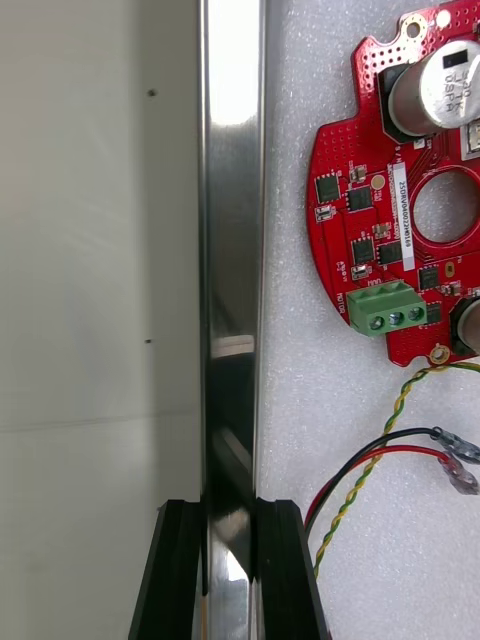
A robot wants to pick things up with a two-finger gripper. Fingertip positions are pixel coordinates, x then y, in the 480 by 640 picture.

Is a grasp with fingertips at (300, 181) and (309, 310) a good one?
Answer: No

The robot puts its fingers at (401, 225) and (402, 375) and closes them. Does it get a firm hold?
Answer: Yes

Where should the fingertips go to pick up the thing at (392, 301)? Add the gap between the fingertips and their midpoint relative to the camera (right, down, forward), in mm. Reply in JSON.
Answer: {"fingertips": [[321, 319], [447, 298]], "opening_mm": 45, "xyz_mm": [52, -4, 134]}

